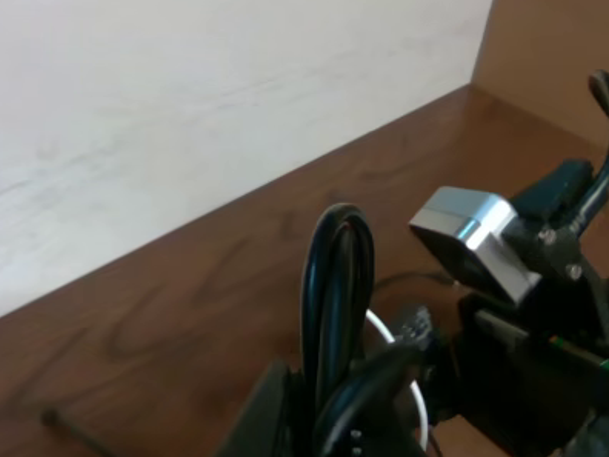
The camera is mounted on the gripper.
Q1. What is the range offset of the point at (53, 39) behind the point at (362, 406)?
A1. 323 millimeters

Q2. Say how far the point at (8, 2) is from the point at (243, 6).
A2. 219 millimeters

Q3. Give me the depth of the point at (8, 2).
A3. 363 millimeters

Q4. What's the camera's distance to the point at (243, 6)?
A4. 505 millimeters

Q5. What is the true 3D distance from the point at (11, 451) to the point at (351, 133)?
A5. 576 millimeters

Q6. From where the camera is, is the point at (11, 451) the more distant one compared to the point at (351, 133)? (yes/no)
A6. no

